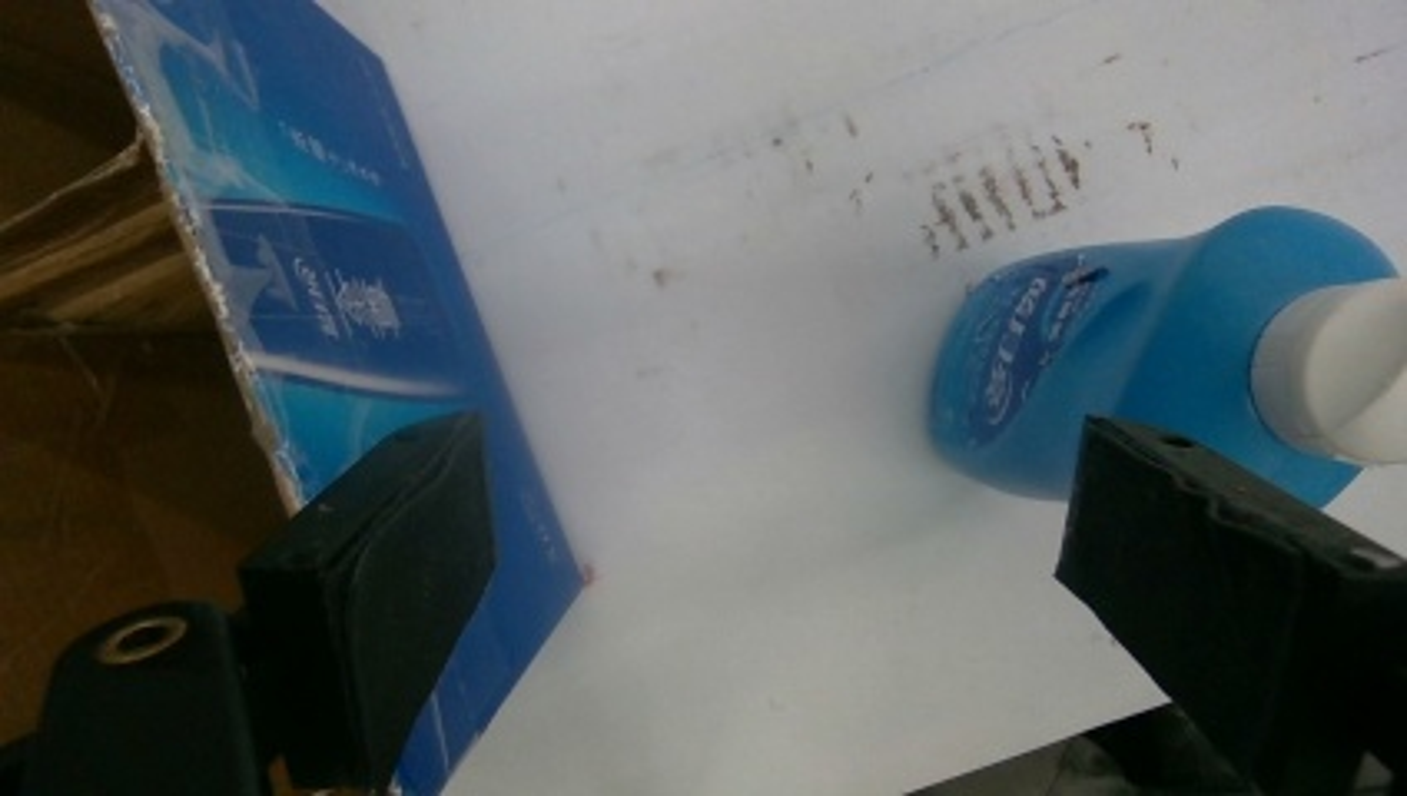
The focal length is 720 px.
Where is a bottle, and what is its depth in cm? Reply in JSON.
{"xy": [1219, 336], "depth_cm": 14.5}
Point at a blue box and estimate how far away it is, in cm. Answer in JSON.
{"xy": [310, 223], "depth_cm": 19.5}
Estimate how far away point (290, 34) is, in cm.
22.7
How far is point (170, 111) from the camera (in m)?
0.154
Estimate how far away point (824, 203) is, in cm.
30.9
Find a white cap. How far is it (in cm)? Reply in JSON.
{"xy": [1332, 349], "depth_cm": 12.4}
